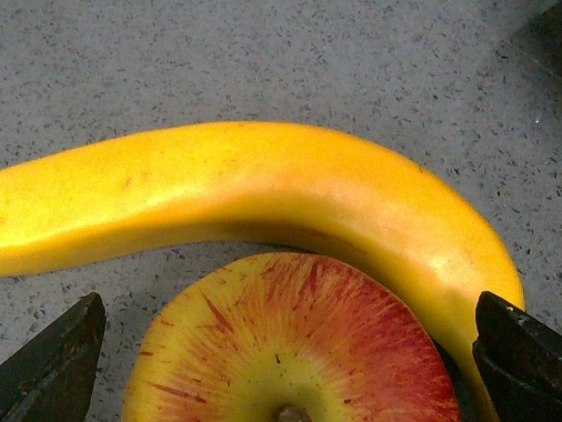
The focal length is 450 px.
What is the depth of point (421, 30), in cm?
20.5
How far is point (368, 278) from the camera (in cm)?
9.3
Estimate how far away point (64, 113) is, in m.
0.190
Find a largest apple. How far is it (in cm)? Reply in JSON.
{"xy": [284, 361], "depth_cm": 8.1}
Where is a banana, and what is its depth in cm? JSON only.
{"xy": [312, 189], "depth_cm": 12.8}
